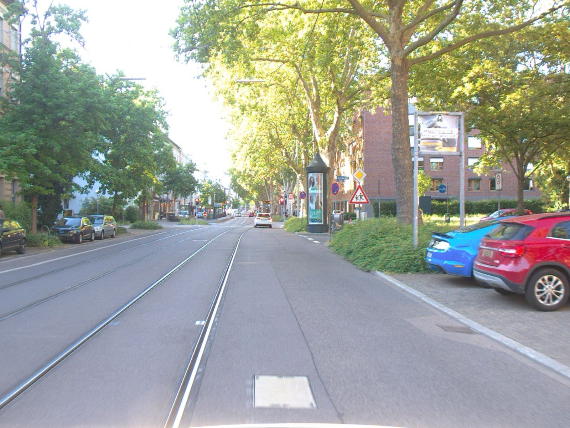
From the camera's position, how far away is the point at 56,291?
1097cm

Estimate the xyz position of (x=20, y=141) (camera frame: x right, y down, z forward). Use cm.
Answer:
(-1164, -305, 2508)

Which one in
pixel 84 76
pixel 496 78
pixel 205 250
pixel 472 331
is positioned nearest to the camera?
pixel 472 331

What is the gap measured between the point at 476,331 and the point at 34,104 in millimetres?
24597

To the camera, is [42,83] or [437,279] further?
[42,83]

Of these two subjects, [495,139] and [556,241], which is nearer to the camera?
[556,241]

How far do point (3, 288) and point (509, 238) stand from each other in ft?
32.0

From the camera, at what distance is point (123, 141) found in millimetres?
53413

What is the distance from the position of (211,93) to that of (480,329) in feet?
128

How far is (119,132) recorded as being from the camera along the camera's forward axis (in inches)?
1718

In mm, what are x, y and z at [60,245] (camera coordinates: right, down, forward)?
(-11332, 1524, 28860)

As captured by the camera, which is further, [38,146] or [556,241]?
[38,146]

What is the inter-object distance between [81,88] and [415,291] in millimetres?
19560

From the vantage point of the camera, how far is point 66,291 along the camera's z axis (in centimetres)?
1095

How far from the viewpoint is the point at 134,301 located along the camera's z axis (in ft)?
31.9

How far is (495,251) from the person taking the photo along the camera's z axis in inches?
391

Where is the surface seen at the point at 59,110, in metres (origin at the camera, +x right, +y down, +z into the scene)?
(-10.64, -4.68, 26.95)

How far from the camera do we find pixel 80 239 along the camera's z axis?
31586 millimetres

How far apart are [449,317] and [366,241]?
8.05 meters

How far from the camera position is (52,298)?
10125 millimetres

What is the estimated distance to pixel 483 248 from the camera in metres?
10.6

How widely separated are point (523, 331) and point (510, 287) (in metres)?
1.79

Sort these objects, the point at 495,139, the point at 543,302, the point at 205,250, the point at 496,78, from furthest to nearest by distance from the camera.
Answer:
the point at 495,139
the point at 496,78
the point at 205,250
the point at 543,302
